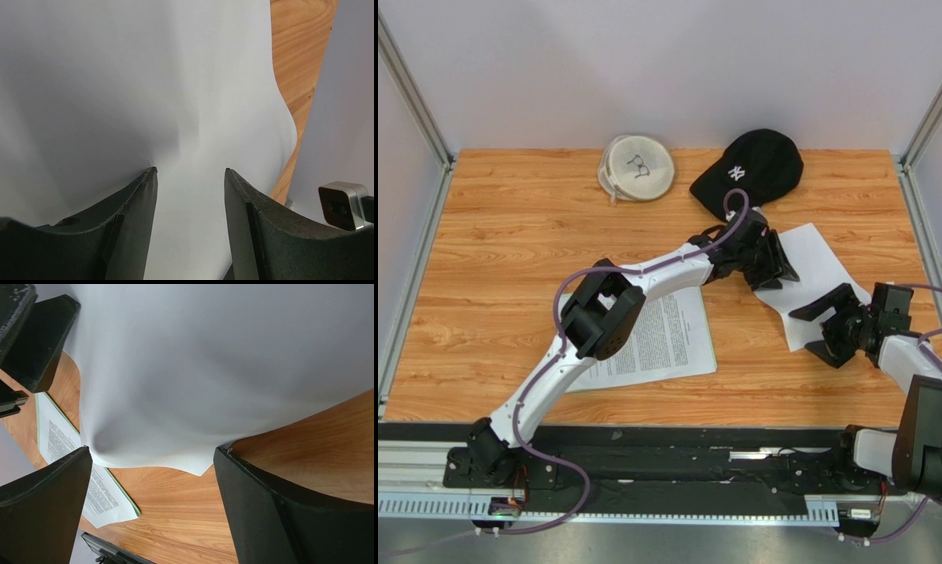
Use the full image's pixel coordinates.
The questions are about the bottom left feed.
How far should the end effector advance along its axis to be level with the folder near (121, 489) in metres?

0.052 m ahead.

What lateral offset do the fingertips have to make up to be aligned with the folder near (121, 489) in metres?

Maybe 0.042 m to the left.

